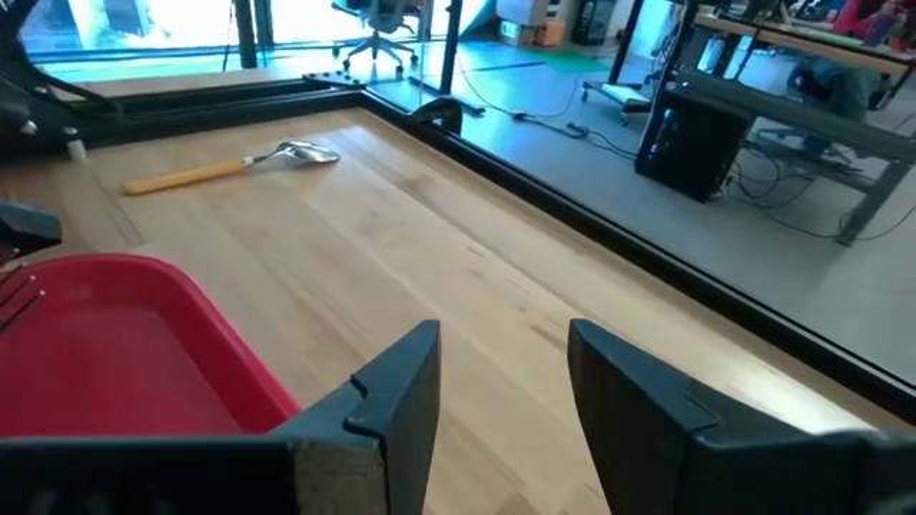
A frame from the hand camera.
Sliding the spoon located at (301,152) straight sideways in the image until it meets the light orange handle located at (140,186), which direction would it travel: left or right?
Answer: left
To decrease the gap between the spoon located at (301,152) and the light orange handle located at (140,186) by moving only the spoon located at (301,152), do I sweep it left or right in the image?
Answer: left
